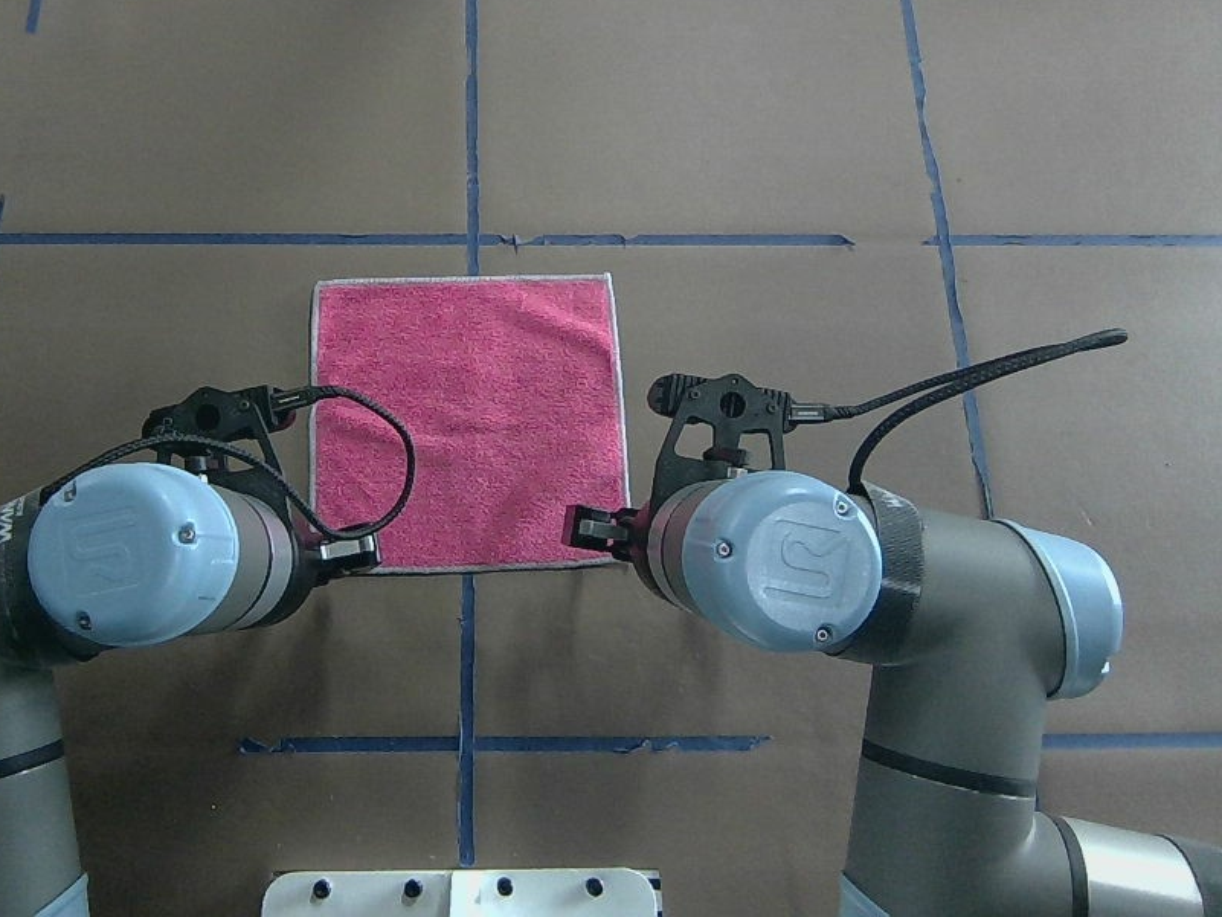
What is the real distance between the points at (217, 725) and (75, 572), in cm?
36.3
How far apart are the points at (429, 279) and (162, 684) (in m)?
0.370
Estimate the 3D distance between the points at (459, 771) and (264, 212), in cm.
47.3
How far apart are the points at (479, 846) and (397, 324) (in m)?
0.393
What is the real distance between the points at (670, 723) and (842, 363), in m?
0.317
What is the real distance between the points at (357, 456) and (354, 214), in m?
0.213
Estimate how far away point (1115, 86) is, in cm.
95.7
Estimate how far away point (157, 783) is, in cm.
74.3
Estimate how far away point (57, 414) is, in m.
0.839
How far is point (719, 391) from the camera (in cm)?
61.5
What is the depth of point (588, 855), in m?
0.730
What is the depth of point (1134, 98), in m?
0.949
